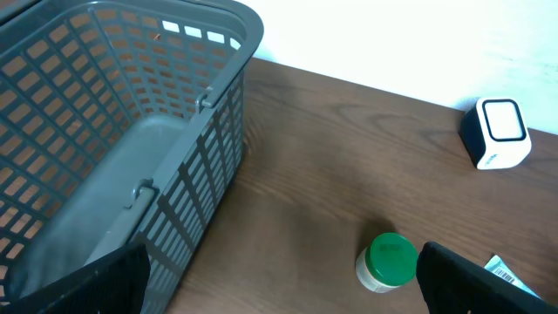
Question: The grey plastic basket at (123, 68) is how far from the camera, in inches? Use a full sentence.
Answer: The grey plastic basket at (123, 68) lies at roughly 18.2 inches from the camera.

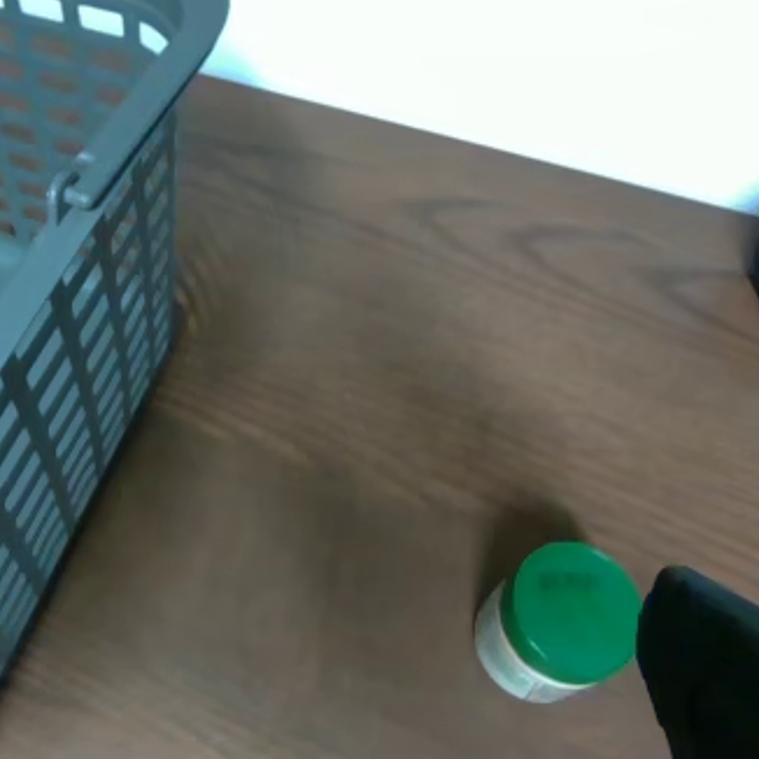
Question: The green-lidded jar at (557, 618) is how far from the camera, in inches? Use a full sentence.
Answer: The green-lidded jar at (557, 618) lies at roughly 14.7 inches from the camera.

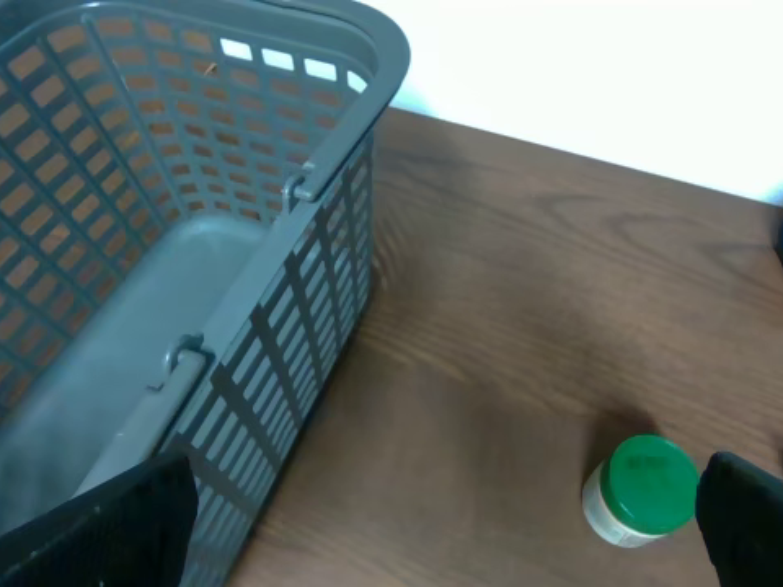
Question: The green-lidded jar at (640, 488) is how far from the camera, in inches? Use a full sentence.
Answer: The green-lidded jar at (640, 488) lies at roughly 14.7 inches from the camera.

